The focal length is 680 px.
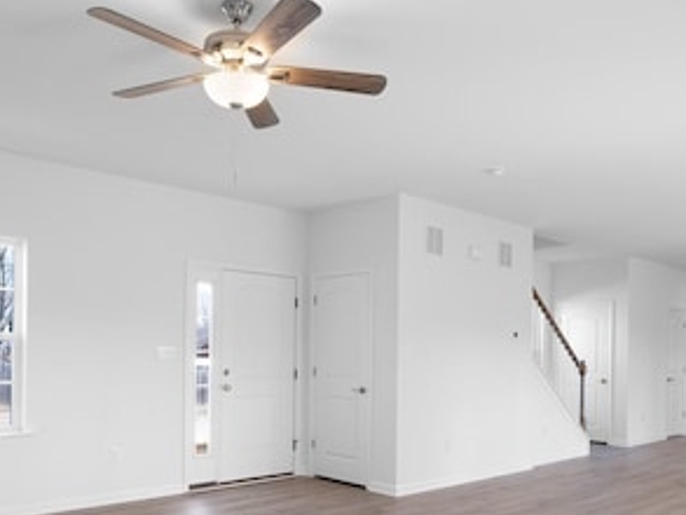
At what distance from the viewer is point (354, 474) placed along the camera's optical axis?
6499 millimetres

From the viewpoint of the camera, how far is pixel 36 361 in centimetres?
520

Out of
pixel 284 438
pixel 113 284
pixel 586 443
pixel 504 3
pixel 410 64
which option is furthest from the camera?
pixel 586 443

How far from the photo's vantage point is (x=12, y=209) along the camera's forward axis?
5.23 meters

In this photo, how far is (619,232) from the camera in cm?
828

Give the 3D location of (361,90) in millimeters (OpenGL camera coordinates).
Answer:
(72, 708, -3045)

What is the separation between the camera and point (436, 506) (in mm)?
5681

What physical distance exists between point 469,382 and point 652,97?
377cm

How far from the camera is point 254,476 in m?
6.57

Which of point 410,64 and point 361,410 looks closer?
point 410,64

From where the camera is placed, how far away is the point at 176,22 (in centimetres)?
317

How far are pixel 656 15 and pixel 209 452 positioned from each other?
501 centimetres

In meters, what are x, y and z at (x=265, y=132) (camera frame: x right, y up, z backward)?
(-0.53, 0.82, -4.66)

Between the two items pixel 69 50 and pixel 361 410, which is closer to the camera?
pixel 69 50

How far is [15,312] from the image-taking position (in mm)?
5224

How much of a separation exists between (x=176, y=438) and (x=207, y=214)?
84.3 inches

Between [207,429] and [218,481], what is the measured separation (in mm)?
518

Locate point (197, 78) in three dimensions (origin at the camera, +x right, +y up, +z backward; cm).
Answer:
(-65, 77, -307)

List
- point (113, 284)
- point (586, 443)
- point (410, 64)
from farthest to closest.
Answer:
1. point (586, 443)
2. point (113, 284)
3. point (410, 64)

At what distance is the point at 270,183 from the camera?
6084mm

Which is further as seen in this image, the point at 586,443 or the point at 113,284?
the point at 586,443

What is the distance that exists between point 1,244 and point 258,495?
306 cm

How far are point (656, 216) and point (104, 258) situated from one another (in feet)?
18.2
